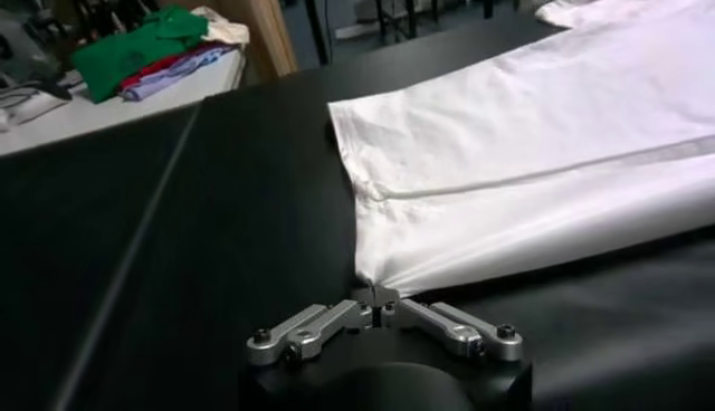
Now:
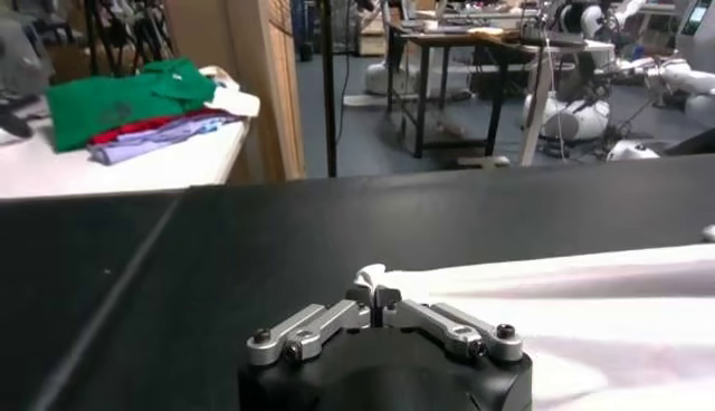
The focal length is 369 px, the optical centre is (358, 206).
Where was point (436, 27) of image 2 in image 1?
out of view
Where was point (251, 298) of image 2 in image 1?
[266, 142]
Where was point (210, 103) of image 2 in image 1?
[206, 36]
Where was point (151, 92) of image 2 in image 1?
[155, 36]
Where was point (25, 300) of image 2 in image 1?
[116, 176]
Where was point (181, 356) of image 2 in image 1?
[226, 176]
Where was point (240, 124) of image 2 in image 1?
[236, 52]
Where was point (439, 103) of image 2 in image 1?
[432, 15]
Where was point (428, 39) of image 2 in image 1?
out of view
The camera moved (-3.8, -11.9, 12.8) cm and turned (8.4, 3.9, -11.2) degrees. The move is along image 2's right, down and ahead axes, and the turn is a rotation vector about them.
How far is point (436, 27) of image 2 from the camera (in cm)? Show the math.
In image 1: out of view, so can't triangulate
Depth by eye ≈ 219.3 cm
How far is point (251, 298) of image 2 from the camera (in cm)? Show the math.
In image 1: (266, 142)
Lens distortion: small
Without the rotation = (266, 142) rotated by (-8.4, -3.9, 11.2) degrees = (250, 177)
Disparity in y = 177 - 298 = -121 px
Pixels from centre = 177 - 206 = -29 px
Depth = (focal length × move down - pixels from centre × move ahead) / disparity = (369 × (-11.9) - (-29) × 12.8) / (-121) = (-4391.1 - (-371.2)) / (-121) = -4019.9 / (-121) = 33.2 cm
